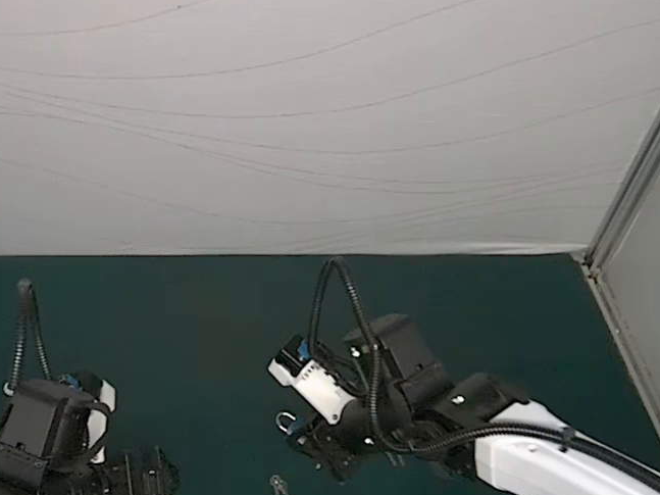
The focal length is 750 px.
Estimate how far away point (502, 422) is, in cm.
59.4
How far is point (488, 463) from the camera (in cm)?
58.4
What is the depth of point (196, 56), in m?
0.987
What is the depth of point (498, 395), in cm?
62.2
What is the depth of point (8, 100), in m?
1.043
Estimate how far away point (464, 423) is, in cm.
60.4
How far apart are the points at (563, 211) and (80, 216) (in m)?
0.786
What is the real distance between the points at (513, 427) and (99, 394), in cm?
38.4
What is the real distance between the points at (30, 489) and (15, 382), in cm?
8.6
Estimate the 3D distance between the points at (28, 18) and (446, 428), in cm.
72.7
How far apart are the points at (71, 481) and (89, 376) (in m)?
0.117
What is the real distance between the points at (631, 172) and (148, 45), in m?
0.754
